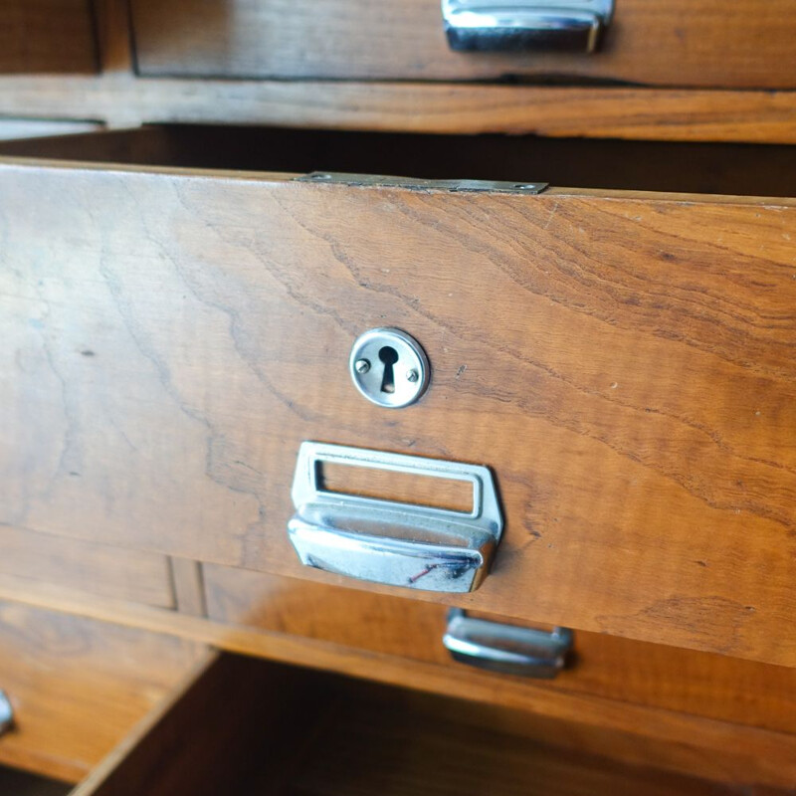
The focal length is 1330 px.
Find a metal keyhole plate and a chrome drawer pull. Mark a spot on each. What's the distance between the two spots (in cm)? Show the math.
Metal keyhole plate: at (389, 367), depth ≈ 42.1 cm
Chrome drawer pull: at (393, 523), depth ≈ 44.1 cm
Offset across the image ≈ 5.1 cm
Depth offset = 44.1 − 42.1 = 2.0 cm
Straight-line distance = √(offset across the image² + depth offset²) = √(5.1² + 2.0²) = 5.5 cm
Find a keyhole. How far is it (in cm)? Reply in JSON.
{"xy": [388, 367], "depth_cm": 42.1}
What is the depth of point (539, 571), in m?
0.44
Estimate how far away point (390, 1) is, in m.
0.52
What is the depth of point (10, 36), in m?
0.53
